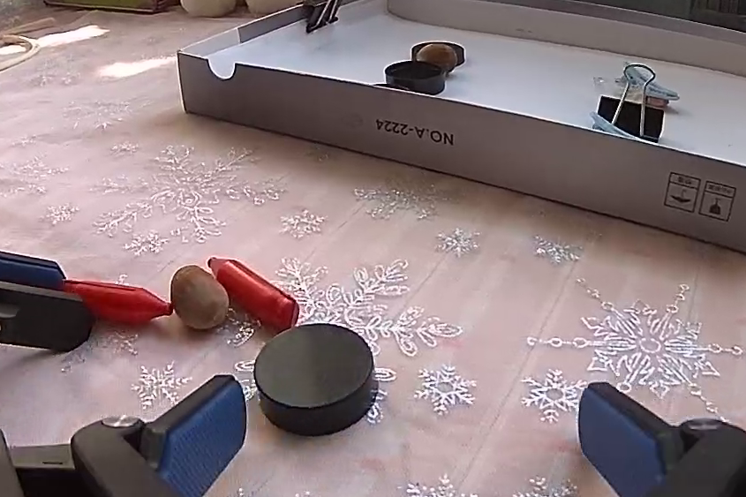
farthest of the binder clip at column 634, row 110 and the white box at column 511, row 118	binder clip
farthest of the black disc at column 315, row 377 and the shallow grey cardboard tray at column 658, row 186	shallow grey cardboard tray
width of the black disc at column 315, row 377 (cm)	3
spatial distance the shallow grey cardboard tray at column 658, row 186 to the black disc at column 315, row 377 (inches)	6
